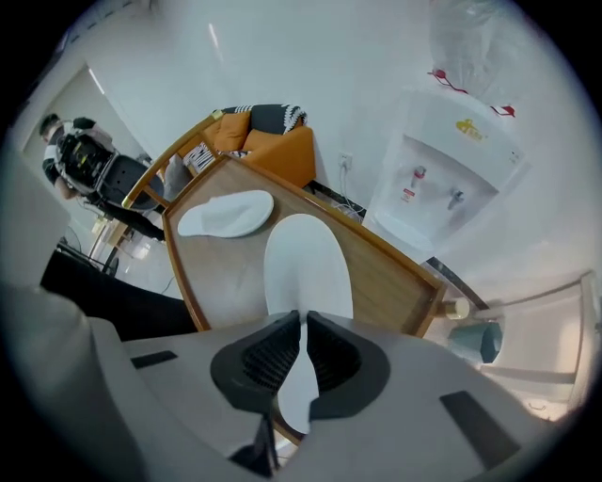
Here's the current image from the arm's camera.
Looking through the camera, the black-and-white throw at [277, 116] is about 0.69m away.
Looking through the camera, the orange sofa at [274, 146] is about 0.64m away.
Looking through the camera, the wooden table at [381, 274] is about 0.18m away.
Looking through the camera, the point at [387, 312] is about 0.16m away.
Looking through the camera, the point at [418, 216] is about 0.37m away.
